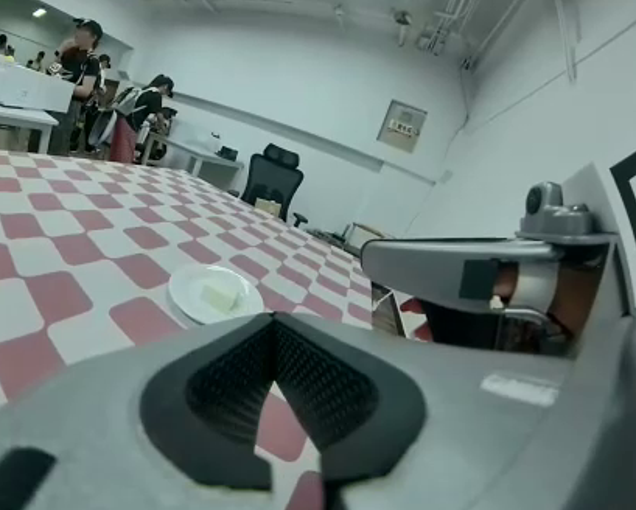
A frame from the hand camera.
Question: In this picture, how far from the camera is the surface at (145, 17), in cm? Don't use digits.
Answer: two hundred fifteen centimetres

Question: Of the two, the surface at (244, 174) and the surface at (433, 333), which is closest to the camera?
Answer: the surface at (433, 333)

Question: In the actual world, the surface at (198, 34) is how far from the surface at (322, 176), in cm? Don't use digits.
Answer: three hundred twenty-four centimetres

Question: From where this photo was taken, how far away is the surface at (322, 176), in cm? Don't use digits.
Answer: two hundred eighty-seven centimetres

